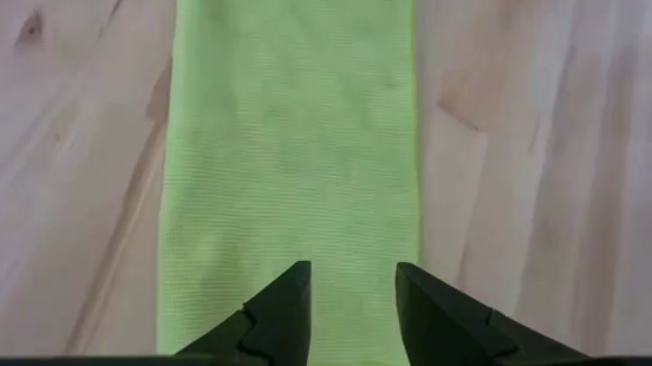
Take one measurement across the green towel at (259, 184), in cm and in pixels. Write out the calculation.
Real span ≈ 14.2 cm
Endpoints: (164, 183), (417, 188)
Span in pixels = √((417 − 164)² + (188 − 183)²) = 253 px
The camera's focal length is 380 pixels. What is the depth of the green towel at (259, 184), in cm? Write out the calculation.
Depth = focal length × real span / span in pixels = 380 × 14.2 / 253 = 21.3 cm
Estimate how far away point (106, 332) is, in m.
0.17
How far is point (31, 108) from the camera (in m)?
0.18
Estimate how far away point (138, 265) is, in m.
0.18
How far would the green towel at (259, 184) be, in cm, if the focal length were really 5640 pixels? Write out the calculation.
Depth = focal length × real span / span in pixels = 5640 × 14.2 / 253 = 316.6 cm
